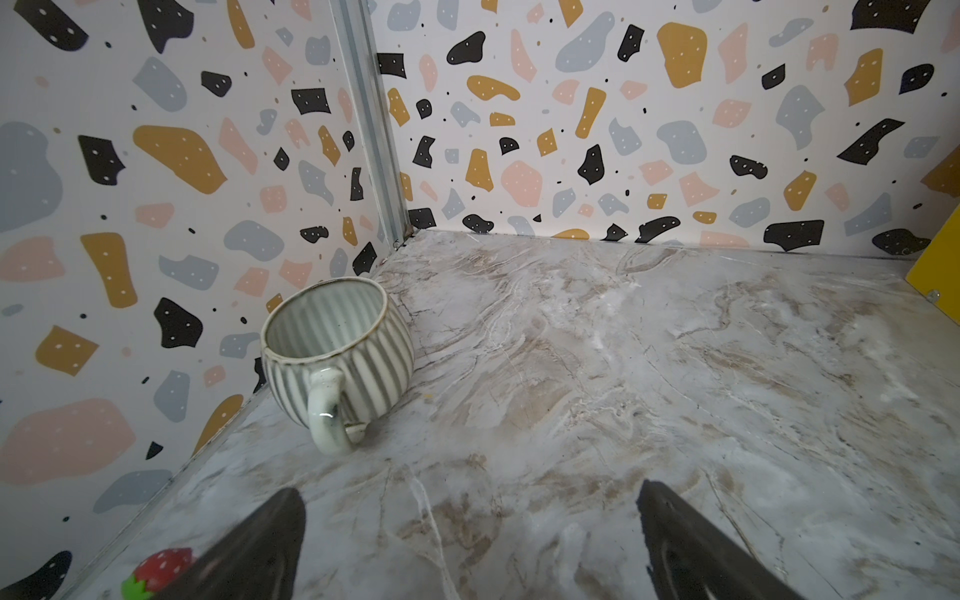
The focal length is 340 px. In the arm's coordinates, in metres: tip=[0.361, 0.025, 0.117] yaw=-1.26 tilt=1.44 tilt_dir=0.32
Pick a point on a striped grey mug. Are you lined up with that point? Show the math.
Striped grey mug: at (308, 342)
Where the gripper would land if it went straight down: below the image
Error right in the image ≈ -0.130 m
Error up in the image ≈ 0.160 m
Image right, in the arm's axes = (cos(yaw), sin(yaw)) = (cos(-1.26), sin(-1.26)) = (0.306, -0.952)
Image up, in the arm's axes = (-sin(yaw), cos(yaw)) = (0.952, 0.306)
Move = error right * image right + error up * image up = -0.130 * (0.306, -0.952) + 0.160 * (0.952, 0.306) = (0.113, 0.173) m
Goal = tip + move = (0.361, 0.025) + (0.113, 0.173) = (0.474, 0.198) m
Distance to move = sqrt(0.113^2 + 0.173^2) = 0.207 m
Lined up (within 0.02 m)? 0.207 >= 0.02, so no
